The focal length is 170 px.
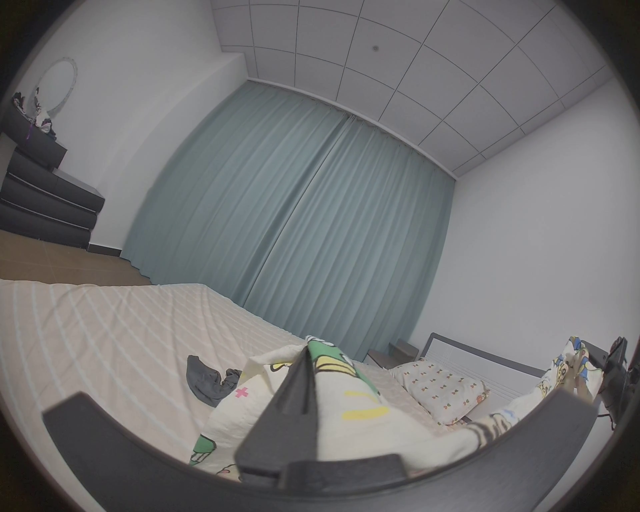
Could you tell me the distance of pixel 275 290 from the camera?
1488 mm

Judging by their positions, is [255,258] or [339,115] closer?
[255,258]

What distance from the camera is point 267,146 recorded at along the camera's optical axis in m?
1.624

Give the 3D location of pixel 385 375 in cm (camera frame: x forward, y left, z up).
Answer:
(104.2, -48.2, -86.6)

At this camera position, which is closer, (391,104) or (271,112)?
(391,104)

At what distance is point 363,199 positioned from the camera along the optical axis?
168.9 centimetres

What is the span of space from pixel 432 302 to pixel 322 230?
1.340 metres

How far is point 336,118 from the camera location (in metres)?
1.773

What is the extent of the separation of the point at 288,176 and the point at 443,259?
187.7 cm

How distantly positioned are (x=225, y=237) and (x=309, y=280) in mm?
883

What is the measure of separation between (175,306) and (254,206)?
1.143 m

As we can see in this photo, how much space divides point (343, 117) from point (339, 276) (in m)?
1.919

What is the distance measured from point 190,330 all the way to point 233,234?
1.094m

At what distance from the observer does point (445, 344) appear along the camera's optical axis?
1.112 metres

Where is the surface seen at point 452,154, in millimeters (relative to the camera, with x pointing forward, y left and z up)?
(1620, -1659, 1258)

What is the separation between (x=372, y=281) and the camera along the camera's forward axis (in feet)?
5.278

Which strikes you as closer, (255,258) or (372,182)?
(255,258)

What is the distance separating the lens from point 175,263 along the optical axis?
1.402 metres

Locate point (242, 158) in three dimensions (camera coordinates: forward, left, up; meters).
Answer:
(1.579, 0.798, 1.023)

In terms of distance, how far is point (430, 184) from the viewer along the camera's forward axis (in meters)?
1.833

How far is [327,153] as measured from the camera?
5.564 feet
